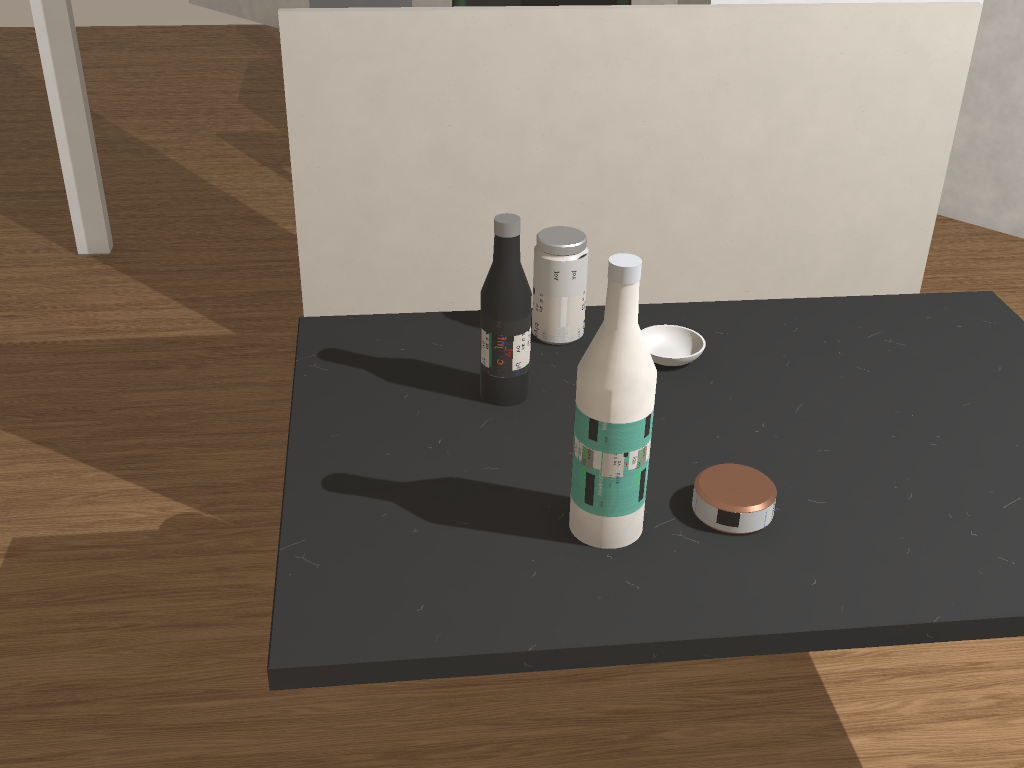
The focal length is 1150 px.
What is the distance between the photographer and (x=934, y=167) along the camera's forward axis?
182.8cm

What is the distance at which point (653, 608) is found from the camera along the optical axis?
3.570 ft

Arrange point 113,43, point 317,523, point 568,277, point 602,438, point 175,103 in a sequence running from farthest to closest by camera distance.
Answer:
point 113,43
point 175,103
point 568,277
point 317,523
point 602,438

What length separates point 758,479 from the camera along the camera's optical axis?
3.972 feet

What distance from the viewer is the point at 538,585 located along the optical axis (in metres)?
1.11

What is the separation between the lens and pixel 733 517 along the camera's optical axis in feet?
3.85

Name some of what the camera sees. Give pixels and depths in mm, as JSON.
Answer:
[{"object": "bowl", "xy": [673, 344], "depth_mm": 1522}, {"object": "jar", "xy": [559, 285], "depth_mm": 1476}]

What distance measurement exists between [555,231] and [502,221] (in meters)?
0.21

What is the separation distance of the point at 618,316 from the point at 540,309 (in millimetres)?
457

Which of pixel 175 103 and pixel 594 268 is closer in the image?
pixel 594 268

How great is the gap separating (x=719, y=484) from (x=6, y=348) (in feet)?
6.90

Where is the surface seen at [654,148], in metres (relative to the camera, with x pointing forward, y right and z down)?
(1.757, 0.217, -0.359)

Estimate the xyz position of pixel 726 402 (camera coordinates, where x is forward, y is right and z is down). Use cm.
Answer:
(140.9, 26.2, 2.3)

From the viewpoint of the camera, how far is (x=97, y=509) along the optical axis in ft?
7.26

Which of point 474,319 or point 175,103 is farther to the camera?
point 175,103

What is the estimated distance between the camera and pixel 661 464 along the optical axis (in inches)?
50.90

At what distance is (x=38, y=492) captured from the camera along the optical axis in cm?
225.6

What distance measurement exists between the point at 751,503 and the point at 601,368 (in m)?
0.23
